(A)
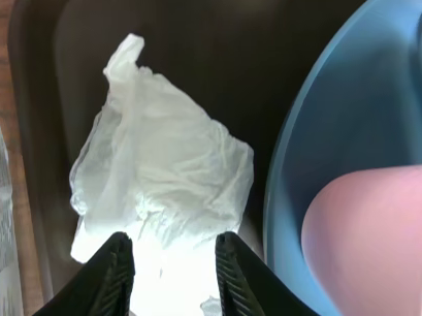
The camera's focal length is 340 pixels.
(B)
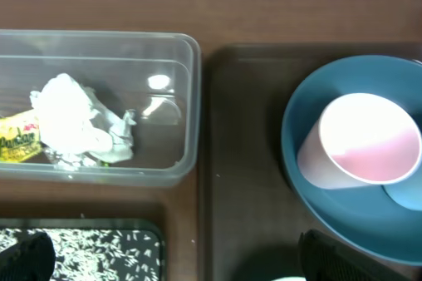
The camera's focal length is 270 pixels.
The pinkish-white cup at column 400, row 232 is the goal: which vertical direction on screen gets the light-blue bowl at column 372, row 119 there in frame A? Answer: down
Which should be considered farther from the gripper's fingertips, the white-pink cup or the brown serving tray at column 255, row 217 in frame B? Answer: the white-pink cup
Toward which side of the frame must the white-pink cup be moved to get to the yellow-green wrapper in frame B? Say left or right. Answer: left
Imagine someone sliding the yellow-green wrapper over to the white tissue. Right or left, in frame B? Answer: right
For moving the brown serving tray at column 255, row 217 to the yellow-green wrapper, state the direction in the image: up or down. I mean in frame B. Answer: up
